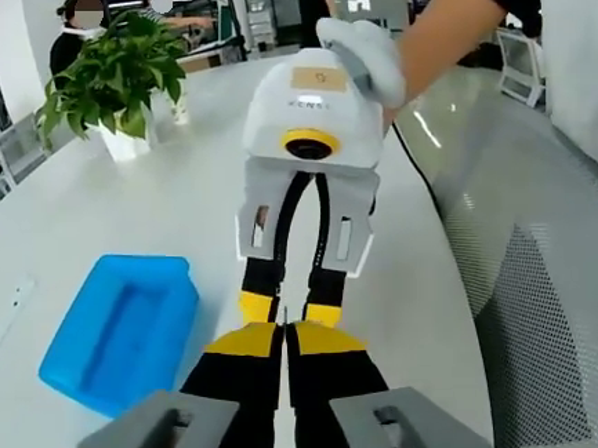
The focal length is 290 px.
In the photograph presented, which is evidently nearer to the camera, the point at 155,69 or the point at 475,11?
the point at 475,11

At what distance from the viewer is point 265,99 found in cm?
12.2

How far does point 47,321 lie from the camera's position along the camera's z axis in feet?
0.847

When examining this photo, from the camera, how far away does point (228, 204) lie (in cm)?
41.4

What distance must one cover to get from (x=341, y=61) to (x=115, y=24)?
613 mm

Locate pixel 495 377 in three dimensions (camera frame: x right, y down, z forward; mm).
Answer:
(177, 144, 192)

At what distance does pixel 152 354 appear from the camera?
0.192 m

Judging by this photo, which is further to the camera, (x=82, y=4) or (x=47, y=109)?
(x=82, y=4)

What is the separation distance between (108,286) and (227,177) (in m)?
0.268

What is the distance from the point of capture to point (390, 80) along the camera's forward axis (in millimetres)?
123

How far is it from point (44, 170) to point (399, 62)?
3.540 feet

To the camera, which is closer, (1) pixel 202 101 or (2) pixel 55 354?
(2) pixel 55 354

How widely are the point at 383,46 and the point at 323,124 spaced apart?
0.172ft

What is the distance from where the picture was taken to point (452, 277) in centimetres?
26.6

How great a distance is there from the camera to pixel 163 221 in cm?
40.1

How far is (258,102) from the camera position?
12.5 cm

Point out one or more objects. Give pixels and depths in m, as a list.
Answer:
- blue container (119, 330): 0.257 m
- potted plant (119, 79): 0.405 m

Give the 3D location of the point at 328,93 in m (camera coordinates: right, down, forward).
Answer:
(0.013, -0.056, 0.117)
